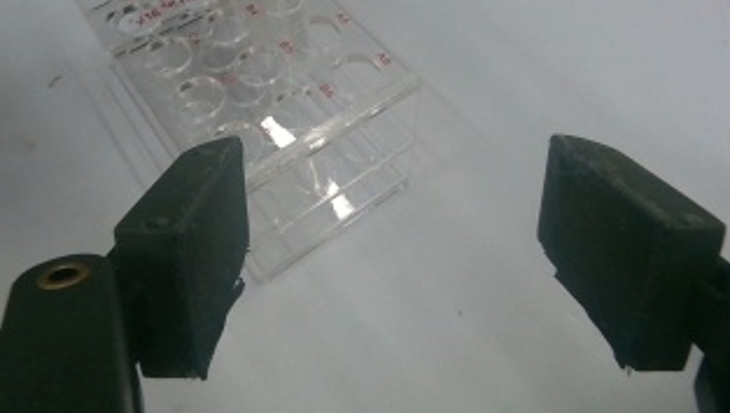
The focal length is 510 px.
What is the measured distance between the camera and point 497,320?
20.4 centimetres

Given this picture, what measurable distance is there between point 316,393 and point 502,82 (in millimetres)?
172

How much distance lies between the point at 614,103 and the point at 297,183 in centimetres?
16.2

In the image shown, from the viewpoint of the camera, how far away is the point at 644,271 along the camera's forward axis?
7.1 centimetres

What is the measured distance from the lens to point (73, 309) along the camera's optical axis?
0.210 feet

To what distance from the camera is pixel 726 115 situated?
0.810 ft

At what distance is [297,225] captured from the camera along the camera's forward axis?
0.725ft

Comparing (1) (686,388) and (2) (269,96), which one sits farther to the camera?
(1) (686,388)

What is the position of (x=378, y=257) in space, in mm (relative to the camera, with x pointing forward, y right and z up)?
(216, 6, -21)

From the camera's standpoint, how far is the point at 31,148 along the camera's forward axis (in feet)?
0.782

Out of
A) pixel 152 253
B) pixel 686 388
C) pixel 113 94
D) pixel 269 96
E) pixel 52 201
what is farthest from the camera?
pixel 113 94

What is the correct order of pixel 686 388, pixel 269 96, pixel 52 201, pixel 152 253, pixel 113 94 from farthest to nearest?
pixel 113 94 > pixel 52 201 > pixel 686 388 > pixel 269 96 > pixel 152 253

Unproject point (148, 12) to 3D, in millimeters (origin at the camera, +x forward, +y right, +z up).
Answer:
(186, -82, 73)

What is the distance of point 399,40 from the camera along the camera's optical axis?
0.270 m

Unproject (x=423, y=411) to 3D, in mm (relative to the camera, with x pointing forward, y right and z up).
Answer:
(189, 21, -75)

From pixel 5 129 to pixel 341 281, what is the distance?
182 millimetres

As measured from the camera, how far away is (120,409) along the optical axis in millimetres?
52

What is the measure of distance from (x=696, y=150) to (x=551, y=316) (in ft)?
0.371

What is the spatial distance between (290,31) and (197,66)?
0.035 metres

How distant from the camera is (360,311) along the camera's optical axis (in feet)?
0.675

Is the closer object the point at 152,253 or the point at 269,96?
the point at 152,253

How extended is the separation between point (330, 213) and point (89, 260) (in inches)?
6.06

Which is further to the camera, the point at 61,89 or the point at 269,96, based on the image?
the point at 61,89
